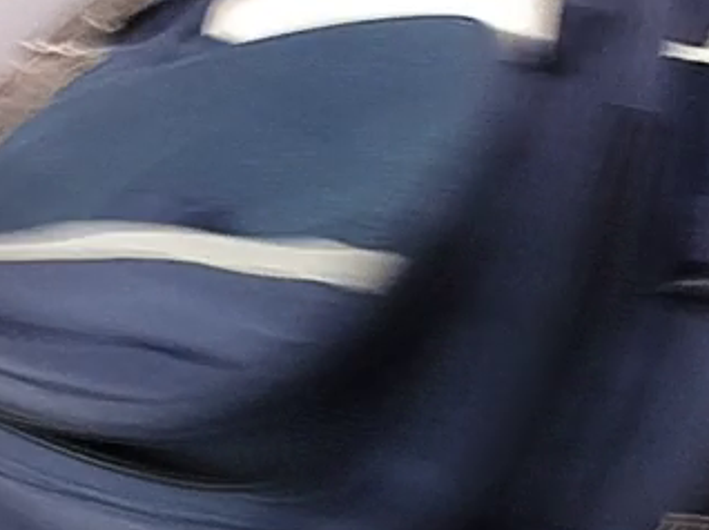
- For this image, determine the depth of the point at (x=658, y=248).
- 21.0 centimeters
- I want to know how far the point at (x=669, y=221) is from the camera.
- 21.4 centimeters
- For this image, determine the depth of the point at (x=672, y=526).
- 18.5 centimeters
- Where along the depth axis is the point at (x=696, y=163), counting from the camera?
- 22.3 centimeters
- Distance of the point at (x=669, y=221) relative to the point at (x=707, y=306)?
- 2.8 centimeters
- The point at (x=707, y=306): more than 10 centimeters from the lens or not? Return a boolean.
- true
